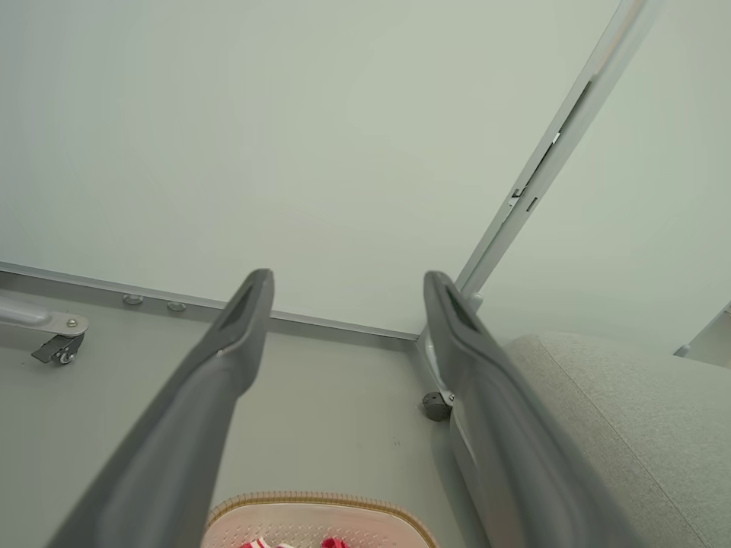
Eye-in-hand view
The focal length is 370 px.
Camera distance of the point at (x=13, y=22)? About 42.0 cm.
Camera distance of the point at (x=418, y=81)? About 60.2 cm.
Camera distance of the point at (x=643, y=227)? About 90.3 cm.
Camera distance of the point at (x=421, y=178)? About 70.2 cm.
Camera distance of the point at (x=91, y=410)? About 53.5 cm.
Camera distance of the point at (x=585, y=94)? About 69.5 cm.
